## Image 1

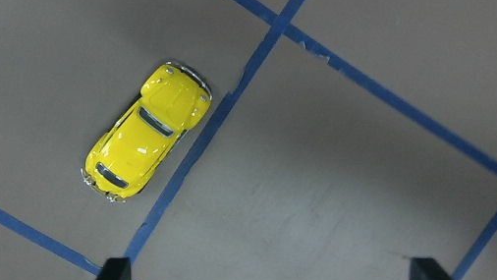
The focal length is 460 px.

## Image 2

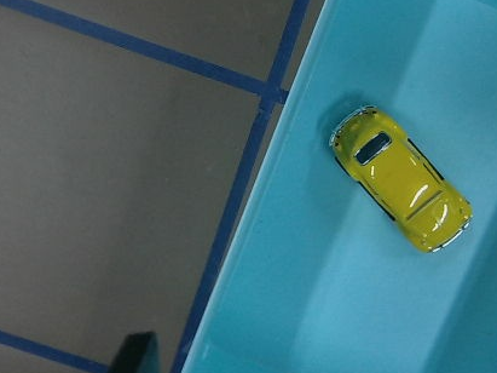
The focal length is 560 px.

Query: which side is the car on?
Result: Right.
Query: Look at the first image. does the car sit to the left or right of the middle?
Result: Left.
